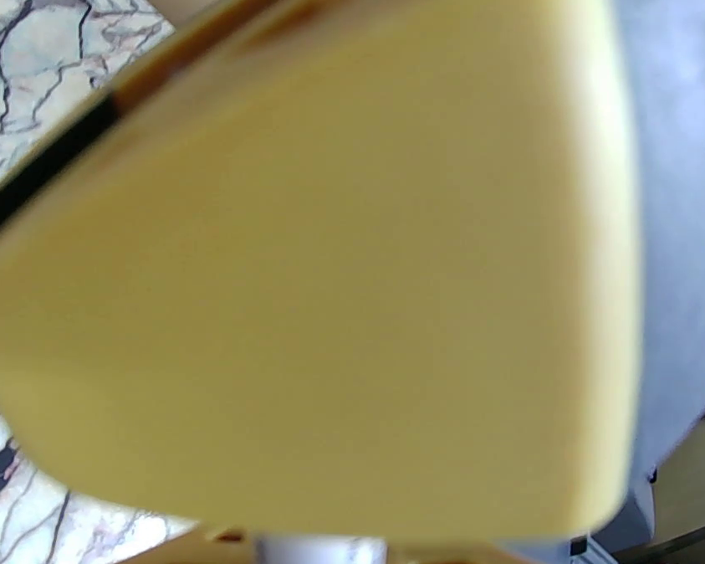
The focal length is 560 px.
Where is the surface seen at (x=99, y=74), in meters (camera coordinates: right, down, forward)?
(-0.218, -0.178, 0.422)

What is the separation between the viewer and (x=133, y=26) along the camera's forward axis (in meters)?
0.48

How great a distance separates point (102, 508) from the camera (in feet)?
0.90

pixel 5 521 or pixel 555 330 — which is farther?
pixel 5 521

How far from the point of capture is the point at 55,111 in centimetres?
37.0

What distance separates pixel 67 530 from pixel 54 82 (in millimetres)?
334

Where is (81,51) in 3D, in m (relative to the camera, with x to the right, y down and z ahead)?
(-0.236, -0.200, 0.416)

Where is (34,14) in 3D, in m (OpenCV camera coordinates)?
(-0.277, -0.232, 0.386)

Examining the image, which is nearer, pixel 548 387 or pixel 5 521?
pixel 548 387

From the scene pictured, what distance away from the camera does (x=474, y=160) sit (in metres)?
0.02

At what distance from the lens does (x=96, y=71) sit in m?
0.42

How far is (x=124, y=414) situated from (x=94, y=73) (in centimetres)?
47.8

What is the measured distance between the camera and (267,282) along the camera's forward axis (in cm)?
2.6

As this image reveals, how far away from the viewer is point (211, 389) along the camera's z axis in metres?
0.03

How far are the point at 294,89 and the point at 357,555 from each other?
0.05 metres

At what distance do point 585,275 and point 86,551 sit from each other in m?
0.32

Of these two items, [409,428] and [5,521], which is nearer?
[409,428]

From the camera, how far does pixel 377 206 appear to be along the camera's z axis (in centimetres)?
2.4

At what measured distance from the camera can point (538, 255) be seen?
0.03 m
